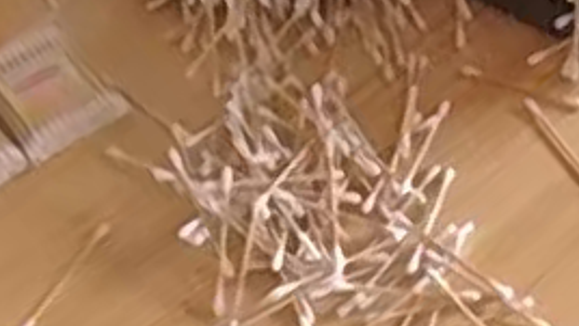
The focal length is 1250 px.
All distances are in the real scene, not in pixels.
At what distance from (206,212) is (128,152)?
0.073 meters

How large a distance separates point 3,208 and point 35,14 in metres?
0.148

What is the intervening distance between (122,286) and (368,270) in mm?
122

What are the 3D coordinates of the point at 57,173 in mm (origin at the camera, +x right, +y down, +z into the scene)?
(-121, 6, 664)

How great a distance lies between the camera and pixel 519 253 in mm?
606

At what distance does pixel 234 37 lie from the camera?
0.699 meters

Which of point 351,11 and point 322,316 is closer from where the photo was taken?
point 322,316

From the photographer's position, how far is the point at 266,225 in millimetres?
619

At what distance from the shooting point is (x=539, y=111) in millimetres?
662

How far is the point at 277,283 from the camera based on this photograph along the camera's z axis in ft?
1.997

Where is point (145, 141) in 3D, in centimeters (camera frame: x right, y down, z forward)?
(-7.6, -1.2, 67.6)

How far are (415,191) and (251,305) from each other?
4.00 inches

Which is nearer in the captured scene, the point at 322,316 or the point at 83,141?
the point at 322,316

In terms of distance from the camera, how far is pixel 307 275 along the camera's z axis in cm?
61.0

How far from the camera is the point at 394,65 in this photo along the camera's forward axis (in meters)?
0.691

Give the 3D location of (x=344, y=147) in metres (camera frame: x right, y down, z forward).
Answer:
(0.028, -0.008, 0.637)

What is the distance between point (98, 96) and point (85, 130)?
0.073ft

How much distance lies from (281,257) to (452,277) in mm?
84

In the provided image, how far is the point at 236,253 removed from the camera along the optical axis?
2.025 ft

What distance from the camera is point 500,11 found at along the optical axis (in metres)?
0.701
